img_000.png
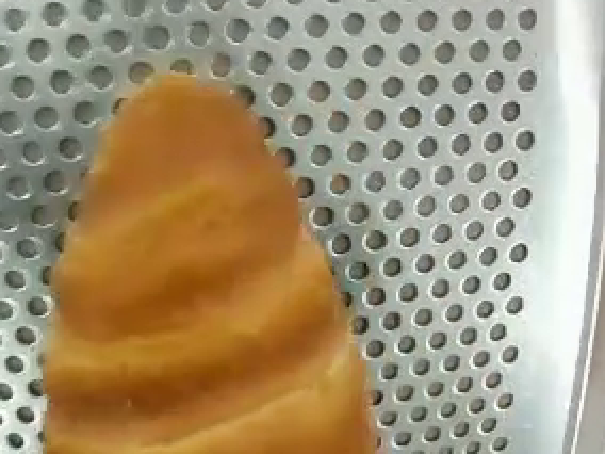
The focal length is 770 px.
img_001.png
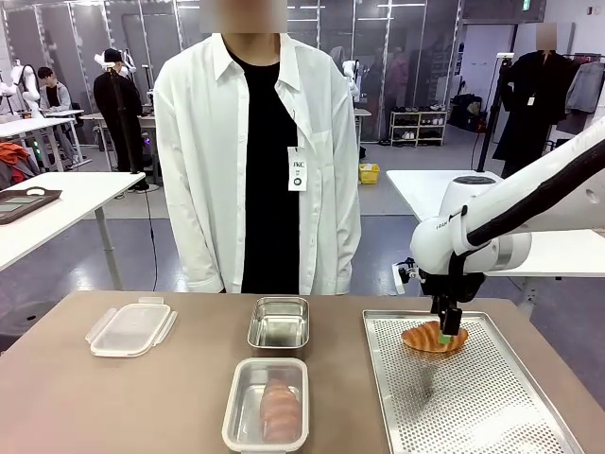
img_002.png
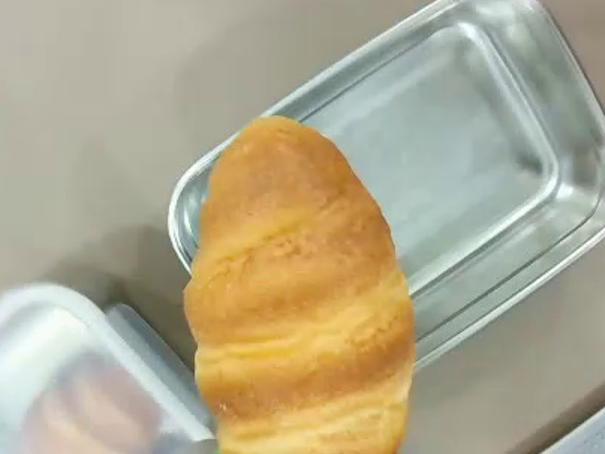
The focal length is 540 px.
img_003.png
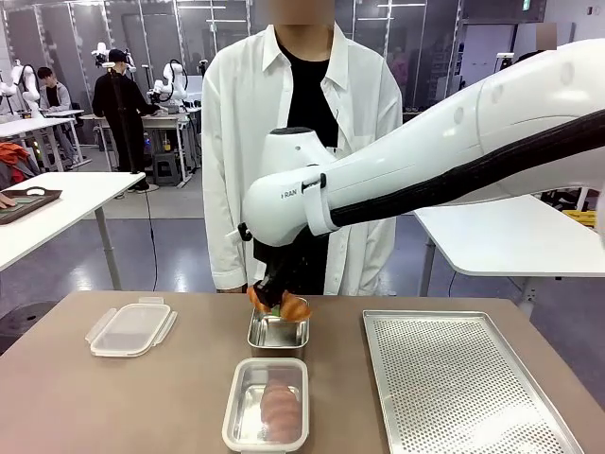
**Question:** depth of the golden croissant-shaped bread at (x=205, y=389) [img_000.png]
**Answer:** 132 mm

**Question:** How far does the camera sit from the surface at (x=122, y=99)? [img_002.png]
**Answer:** 253 mm

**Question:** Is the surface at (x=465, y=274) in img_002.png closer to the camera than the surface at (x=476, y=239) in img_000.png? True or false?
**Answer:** False

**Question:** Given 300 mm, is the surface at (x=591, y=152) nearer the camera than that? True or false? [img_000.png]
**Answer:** True

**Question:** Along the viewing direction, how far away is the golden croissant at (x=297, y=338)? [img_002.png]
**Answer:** 97 mm

